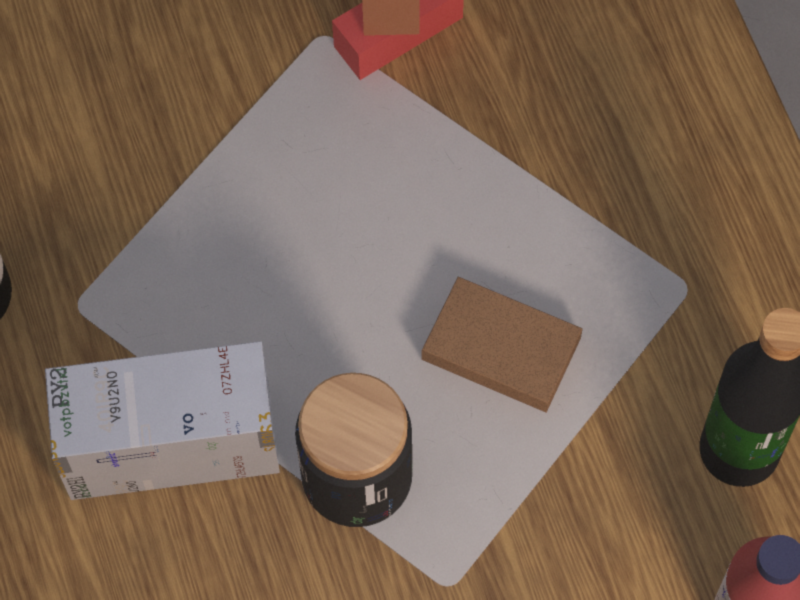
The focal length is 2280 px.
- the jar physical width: 8 cm
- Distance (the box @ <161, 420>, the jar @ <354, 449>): 14 cm
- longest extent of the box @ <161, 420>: 15 cm
